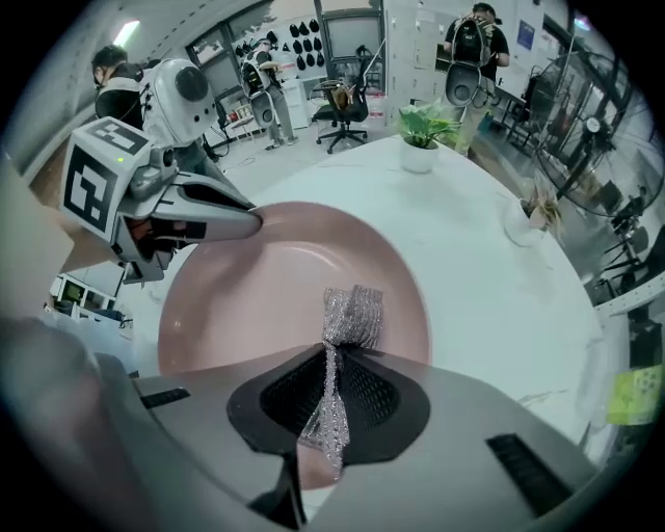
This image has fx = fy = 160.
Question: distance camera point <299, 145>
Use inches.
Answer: about 72.3 inches

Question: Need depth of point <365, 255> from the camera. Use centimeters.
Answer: about 14.1 centimeters

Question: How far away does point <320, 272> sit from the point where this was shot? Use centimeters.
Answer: about 15.3 centimeters

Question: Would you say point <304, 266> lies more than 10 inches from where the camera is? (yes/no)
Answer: no

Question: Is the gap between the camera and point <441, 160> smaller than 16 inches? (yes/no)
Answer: yes

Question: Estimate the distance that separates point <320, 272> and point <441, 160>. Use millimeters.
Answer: about 297 millimeters

